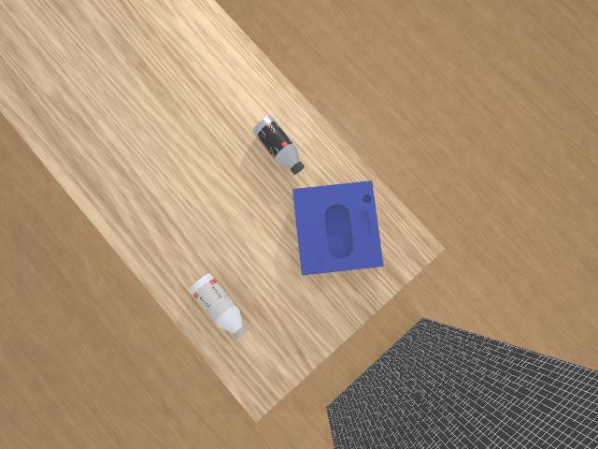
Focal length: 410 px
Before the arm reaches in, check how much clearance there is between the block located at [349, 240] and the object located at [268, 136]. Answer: 40 mm.
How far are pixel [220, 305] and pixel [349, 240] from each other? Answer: 302 mm.
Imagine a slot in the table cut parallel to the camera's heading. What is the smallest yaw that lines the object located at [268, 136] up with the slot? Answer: 37°.
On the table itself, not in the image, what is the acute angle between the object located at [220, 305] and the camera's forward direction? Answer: 39°.
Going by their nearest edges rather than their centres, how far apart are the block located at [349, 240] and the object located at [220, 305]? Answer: 150 mm.
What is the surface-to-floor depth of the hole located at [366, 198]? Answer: 10 mm.
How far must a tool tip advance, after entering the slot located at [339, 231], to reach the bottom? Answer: 28 mm.
